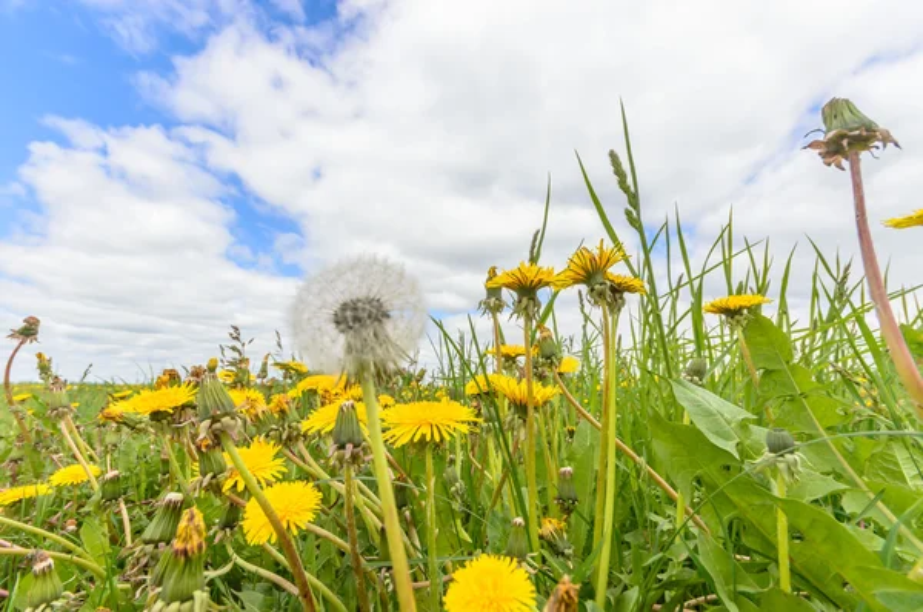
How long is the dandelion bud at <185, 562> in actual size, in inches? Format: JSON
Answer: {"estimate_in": 1.2}
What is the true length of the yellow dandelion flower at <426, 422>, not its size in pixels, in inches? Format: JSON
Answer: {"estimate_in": 1.6}
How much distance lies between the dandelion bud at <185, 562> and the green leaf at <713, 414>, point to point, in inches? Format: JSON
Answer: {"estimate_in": 8.4}
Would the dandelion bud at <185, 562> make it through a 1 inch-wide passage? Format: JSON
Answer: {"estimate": true}
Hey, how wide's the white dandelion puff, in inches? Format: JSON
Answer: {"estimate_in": 1.9}
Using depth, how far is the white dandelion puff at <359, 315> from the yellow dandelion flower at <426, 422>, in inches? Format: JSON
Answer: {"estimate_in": 2.7}
